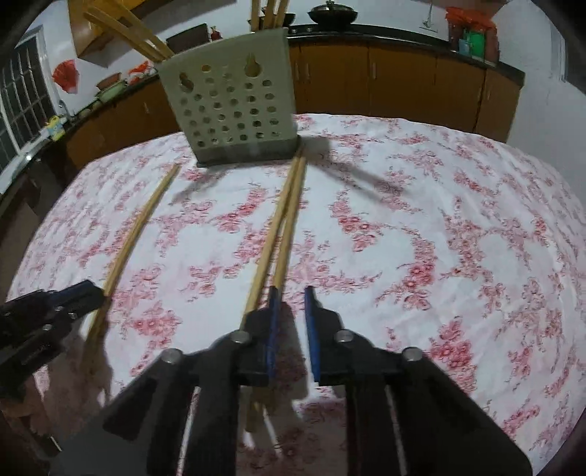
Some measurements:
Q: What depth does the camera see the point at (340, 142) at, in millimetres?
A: About 257 mm
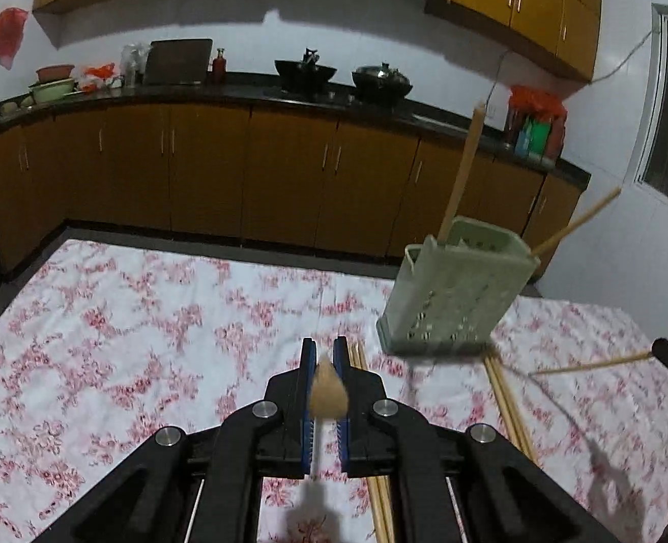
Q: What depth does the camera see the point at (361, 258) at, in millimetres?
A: About 1695 mm
